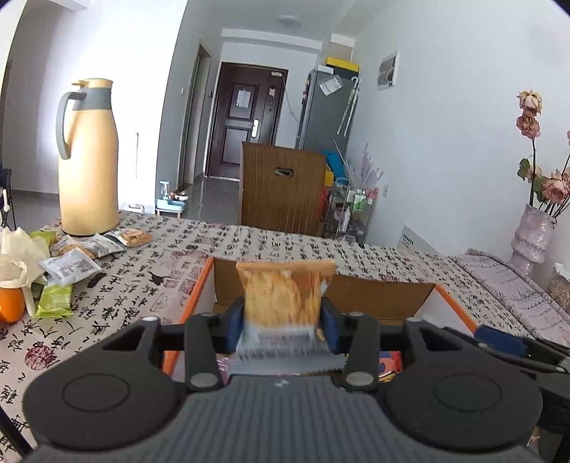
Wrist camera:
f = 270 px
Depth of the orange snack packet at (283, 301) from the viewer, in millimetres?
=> About 131 mm from the camera.
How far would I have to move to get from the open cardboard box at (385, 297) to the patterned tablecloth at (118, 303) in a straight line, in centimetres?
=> The distance is about 36.9 cm.
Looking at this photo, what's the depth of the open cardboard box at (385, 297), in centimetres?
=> Approximately 35.4 cm.
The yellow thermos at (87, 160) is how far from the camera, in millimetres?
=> Depth: 386 mm.
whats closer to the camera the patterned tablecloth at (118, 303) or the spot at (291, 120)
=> The patterned tablecloth at (118, 303) is closest.
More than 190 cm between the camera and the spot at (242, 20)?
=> yes
